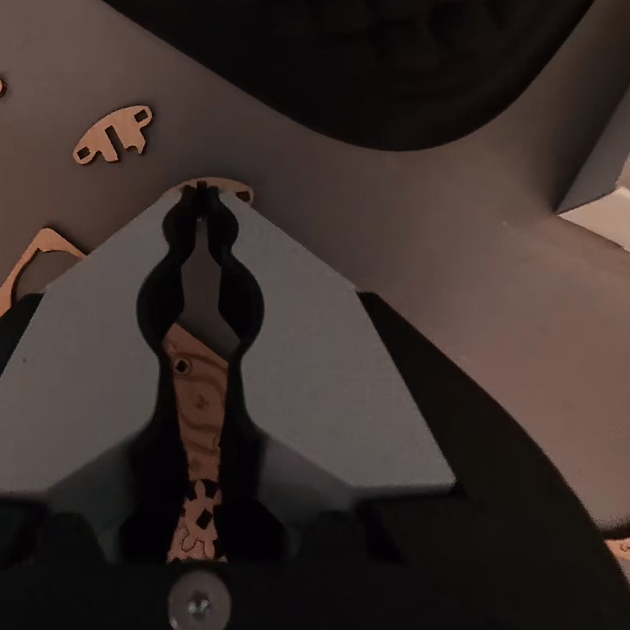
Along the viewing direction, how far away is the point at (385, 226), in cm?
16.6 centimetres or so.

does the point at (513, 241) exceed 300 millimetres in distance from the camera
no

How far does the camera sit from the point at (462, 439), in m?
The depth is 0.079 metres.

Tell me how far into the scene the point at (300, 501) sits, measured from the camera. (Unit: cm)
About 7.4 centimetres from the camera.

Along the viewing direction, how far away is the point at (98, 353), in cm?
Looks like 8.0 centimetres.

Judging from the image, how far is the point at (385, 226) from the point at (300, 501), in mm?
My estimate is 108 millimetres.

